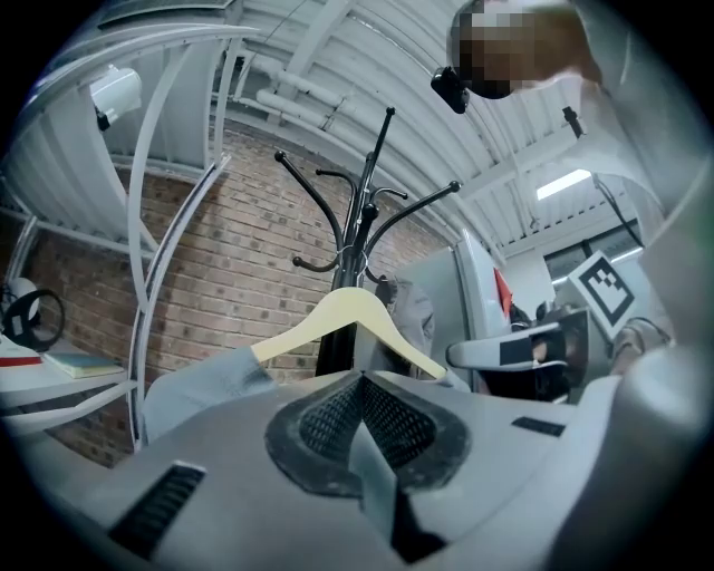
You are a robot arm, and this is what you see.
Input: Of the two, the spot at [270, 290] and the spot at [499, 312], which one is farther back?
Output: the spot at [270, 290]
Input: Of the two, the spot at [377, 258] and the spot at [235, 274], which one is farther back?
Output: the spot at [377, 258]
Input: Of the two, the spot at [464, 235] and the spot at [413, 348], which one is farther back?
Output: the spot at [464, 235]
Input: Along the viewing direction, how far away is the spot at [263, 274]?
Output: ~663 millimeters
